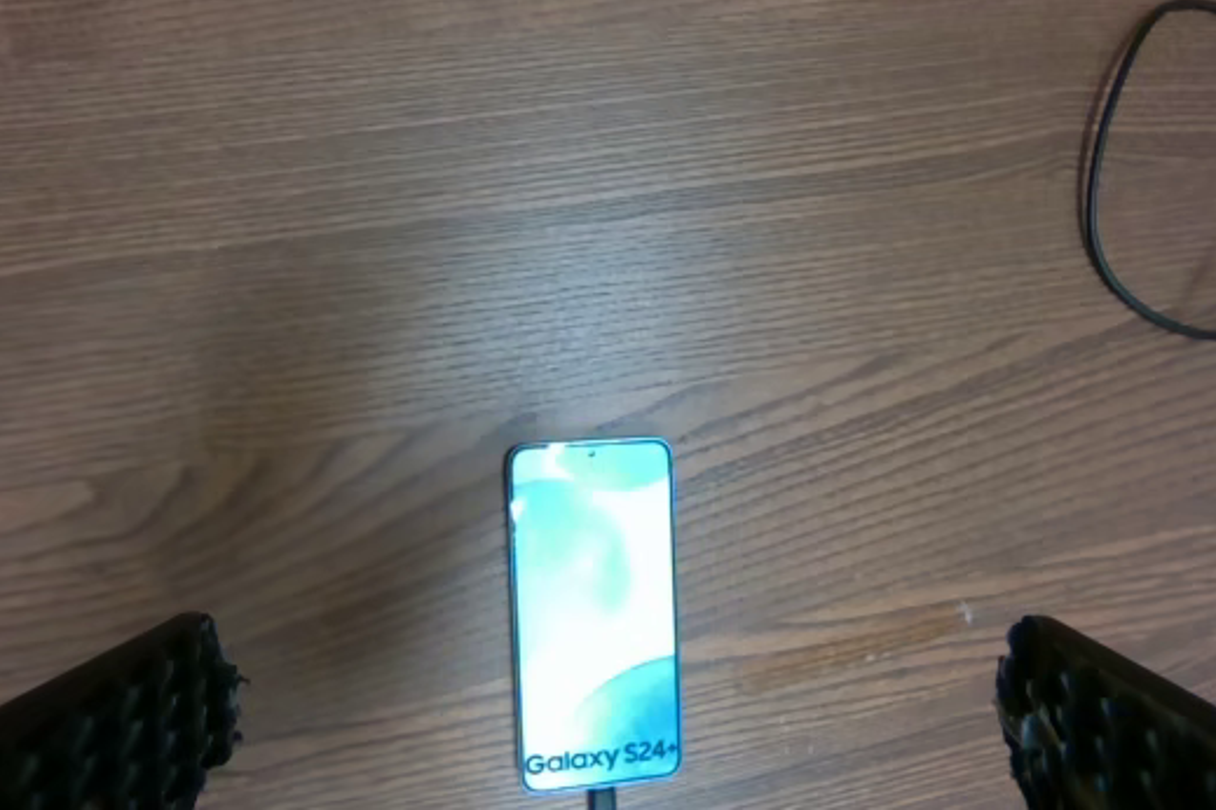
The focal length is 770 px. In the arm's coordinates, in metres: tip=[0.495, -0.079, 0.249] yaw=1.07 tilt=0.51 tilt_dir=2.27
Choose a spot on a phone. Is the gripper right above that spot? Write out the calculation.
Phone: at (589, 492)
Where the gripper would land: (477, 475)
Gap right in the picture ≈ 0.049 m
Gap up in the picture ≈ -0.007 m
Picture right, in the arm's axes = (cos(yaw), sin(yaw)) = (cos(1.07), sin(1.07)) = (0.480, 0.877)
Picture up, in the arm's axes = (-sin(yaw), cos(yaw)) = (-0.877, 0.480)
Move = gap right · picture right + gap up · picture up = 0.049 · (0.480, 0.877) + (-0.007) · (-0.877, 0.480) = (0.030, 0.040) m
Goal = tip + move = (0.495, -0.079) + (0.030, 0.040) = (0.525, -0.039) m
Distance to move = √(0.030² + 0.040²) = 0.050 m
Lined up (within 0.02 m)? 0.050 ≥ 0.02, so no
